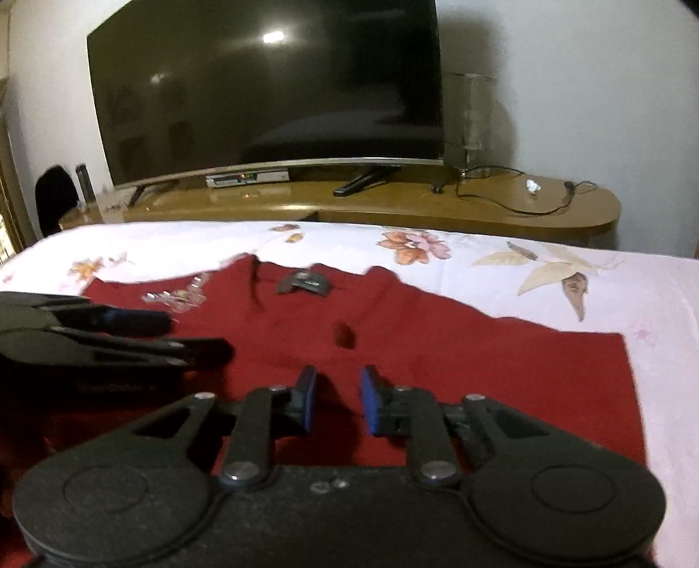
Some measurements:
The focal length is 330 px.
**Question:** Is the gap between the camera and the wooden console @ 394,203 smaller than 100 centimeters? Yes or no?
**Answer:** Yes.

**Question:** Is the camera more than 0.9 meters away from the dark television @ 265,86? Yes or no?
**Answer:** No.

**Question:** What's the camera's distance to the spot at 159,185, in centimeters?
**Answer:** 110.7 centimeters.

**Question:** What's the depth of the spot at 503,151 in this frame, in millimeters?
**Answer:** 855 millimeters.

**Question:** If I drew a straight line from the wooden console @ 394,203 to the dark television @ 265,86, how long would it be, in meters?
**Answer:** 0.447 meters.

